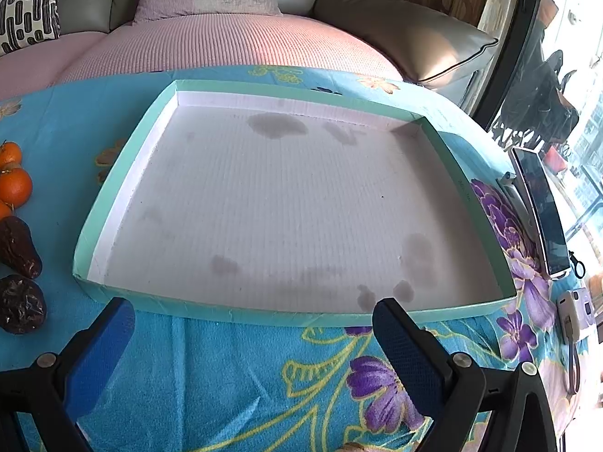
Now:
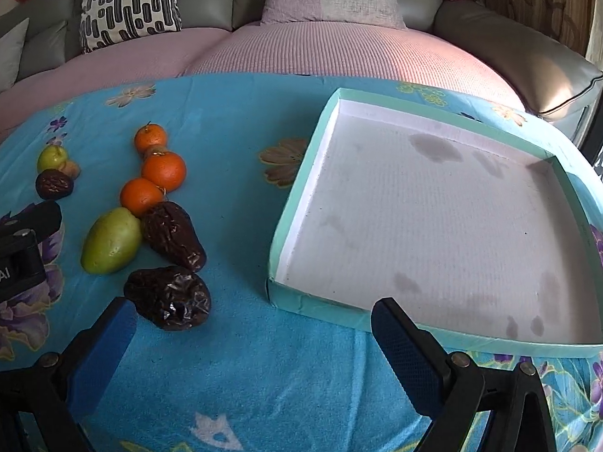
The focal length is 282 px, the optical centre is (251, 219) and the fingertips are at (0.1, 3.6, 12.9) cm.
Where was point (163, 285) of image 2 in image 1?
[1, 292]
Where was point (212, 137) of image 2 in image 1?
[61, 147]
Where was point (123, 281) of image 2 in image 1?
out of view
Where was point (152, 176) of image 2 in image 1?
[1, 194]
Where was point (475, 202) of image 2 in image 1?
[317, 173]
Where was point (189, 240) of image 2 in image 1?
[25, 250]
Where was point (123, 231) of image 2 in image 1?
out of view
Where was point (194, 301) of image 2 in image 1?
[27, 304]
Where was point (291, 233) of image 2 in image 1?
[107, 230]
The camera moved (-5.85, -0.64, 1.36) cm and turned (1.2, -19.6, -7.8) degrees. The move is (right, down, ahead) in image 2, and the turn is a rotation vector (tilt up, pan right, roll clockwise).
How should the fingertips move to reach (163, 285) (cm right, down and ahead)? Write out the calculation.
Match in image 1: (1, 292)
Lens distortion: too large to triangulate
Depth by eye ≈ 14.1 cm
Right of the camera ≈ -4.6 cm
Down from the camera ≈ 3.5 cm
Offset = (right, down, depth) − fingertips = (-4.6, 3.5, 14.1) − (0.1, 3.6, 12.9) = (-4.7, -0.1, 1.2) cm
Between the fingers? maybe
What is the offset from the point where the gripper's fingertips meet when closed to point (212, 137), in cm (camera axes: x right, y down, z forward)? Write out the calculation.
Match in image 1: (61, 147)
Lens distortion: too large to triangulate
Depth by eye ≈ 28.0 cm
Right of the camera ≈ -4.0 cm
Down from the camera ≈ -8.4 cm
Offset = (right, down, depth) − fingertips = (-4.0, -8.4, 28.0) − (0.1, 3.6, 12.9) = (-4.1, -12.0, 15.1) cm
Between the fingers? no
